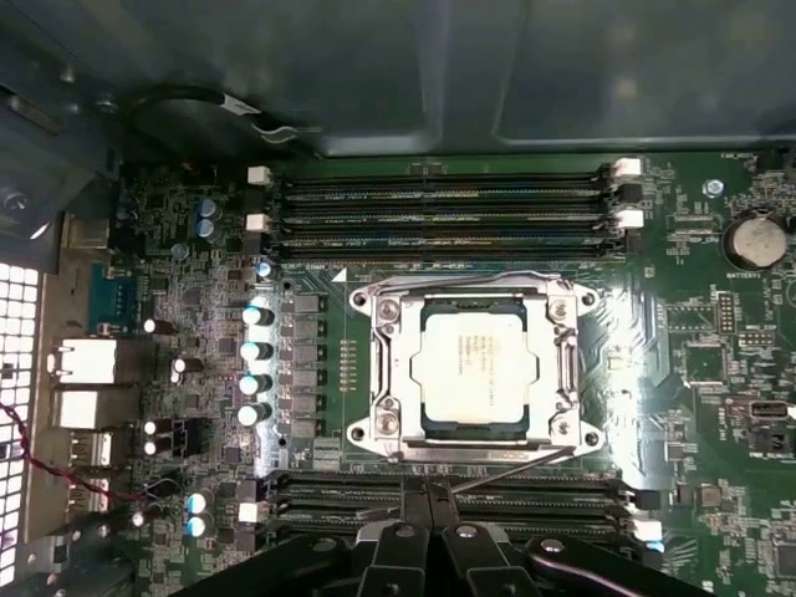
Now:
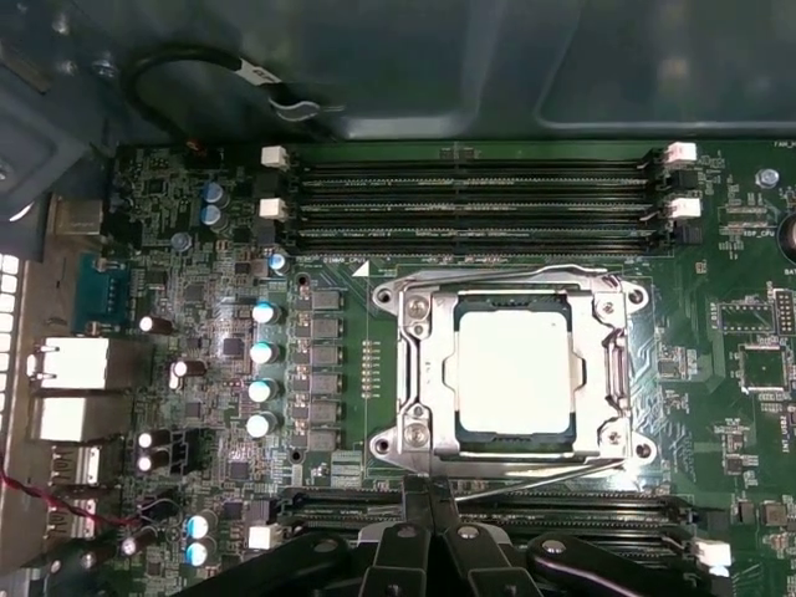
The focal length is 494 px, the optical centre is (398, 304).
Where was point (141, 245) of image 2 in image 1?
[145, 254]
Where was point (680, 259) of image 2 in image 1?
[630, 264]
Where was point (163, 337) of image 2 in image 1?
[165, 337]
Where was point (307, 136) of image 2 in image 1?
[291, 153]
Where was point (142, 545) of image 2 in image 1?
[149, 518]
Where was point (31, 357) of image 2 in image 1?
[51, 356]
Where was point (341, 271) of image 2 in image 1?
[321, 277]
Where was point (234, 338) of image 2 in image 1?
[228, 338]
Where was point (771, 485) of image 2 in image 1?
[709, 470]
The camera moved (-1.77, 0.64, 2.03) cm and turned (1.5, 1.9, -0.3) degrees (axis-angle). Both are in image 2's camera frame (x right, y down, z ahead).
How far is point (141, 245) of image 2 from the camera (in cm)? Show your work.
Match in image 1: (145, 254)
Lens distortion: small
Corrected for the turn = (145, 254) rotated by (-1.5, -1.9, 0.3) degrees = (125, 265)
Parallax in y = 265 - 245 = 20 px
Pixels from centre = 265 - 304 = -39 px
Depth = (focal length * move down - pixels from centre * move ahead) / parallax = (494 * 0.64 - (-39) * 2.03) / 20 = (316.16 - (-79.17)) / 20 = 395.33 / 20 = 19.8 cm
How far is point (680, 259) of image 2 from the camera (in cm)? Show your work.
Match in image 1: (630, 264)
Lens distortion: small
Corrected for the turn = (630, 264) rotated by (-1.5, -1.9, 0.3) degrees = (610, 279)
Parallax in x = 610 - 680 = -70 px
Pixels from centre = 610 - 398 = 212 px
Depth = (focal length * move right - pixels from centre * move ahead) / parallax = (494 * (-1.77) - 212 * 2.03) / (-70) = (-874.38 - 430.36) / (-70) = -1304.74 / (-70) = 18.6 cm
